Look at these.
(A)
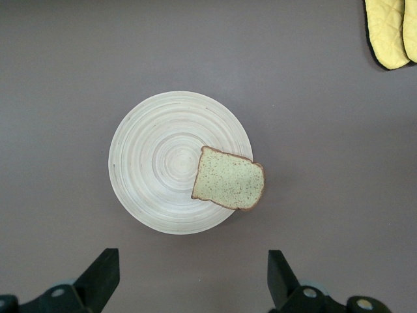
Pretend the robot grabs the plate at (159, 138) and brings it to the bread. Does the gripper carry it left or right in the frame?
right
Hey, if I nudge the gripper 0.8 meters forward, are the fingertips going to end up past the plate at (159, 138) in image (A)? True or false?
true
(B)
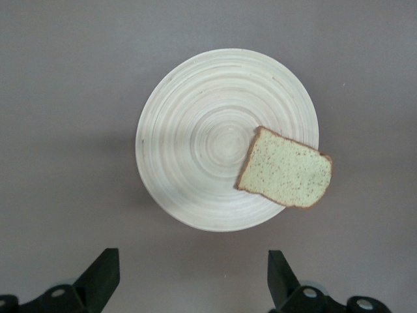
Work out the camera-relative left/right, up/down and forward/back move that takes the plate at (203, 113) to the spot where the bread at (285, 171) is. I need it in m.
0.135 meters right; 0.093 meters down; 0.007 meters forward
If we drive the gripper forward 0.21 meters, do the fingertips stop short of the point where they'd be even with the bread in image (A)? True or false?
true
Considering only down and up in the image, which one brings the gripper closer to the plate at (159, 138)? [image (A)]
up
